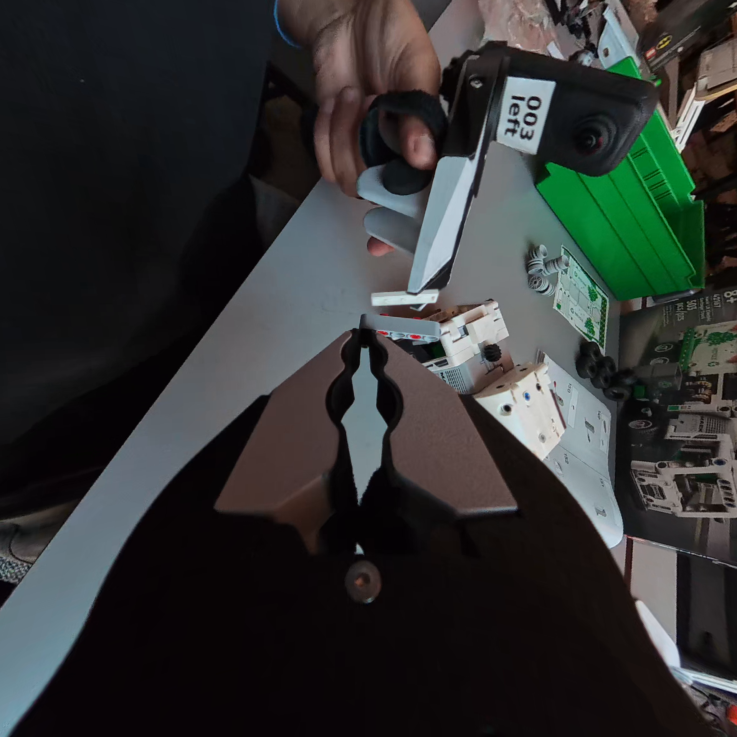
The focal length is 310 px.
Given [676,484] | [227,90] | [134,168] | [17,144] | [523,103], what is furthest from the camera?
[676,484]

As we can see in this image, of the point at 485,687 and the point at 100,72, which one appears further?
the point at 100,72

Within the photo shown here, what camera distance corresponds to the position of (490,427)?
3.31 inches

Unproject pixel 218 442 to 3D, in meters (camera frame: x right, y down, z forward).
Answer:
(-0.039, 0.019, 0.079)

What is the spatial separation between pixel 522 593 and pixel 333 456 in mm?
44

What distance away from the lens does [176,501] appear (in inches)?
2.59

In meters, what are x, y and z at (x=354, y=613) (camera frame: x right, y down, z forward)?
(-0.002, 0.037, 0.046)

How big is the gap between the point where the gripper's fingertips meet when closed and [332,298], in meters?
0.106

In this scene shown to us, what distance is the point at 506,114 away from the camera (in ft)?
0.668

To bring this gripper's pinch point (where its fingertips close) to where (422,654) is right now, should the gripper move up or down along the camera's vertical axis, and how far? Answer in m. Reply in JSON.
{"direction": "down", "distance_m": 0.054}

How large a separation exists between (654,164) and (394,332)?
2.189 feet

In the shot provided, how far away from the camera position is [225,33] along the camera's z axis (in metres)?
0.147

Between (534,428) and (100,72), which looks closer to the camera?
(100,72)

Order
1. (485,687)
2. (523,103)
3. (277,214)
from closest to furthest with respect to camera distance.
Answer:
(485,687) < (523,103) < (277,214)

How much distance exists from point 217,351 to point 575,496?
1.277ft

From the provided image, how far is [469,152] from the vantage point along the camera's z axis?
14.0 centimetres

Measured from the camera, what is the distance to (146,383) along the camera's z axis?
221 mm

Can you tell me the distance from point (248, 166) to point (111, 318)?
0.140m

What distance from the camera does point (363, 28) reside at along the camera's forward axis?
17.7 centimetres

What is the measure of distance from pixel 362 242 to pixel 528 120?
139 mm

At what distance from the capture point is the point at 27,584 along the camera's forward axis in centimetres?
14.1

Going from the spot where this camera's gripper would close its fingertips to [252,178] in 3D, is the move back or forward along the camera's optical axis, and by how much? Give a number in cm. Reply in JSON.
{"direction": "forward", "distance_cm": 14.7}

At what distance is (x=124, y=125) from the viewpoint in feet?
0.418

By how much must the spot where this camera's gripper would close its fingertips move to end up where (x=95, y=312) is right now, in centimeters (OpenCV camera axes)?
(-13.6, -1.3, 0.2)

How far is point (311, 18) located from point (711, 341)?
0.579 m

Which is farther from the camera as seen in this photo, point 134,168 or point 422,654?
point 134,168

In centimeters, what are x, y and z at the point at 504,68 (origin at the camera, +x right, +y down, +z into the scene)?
(7.1, -15.6, 16.1)
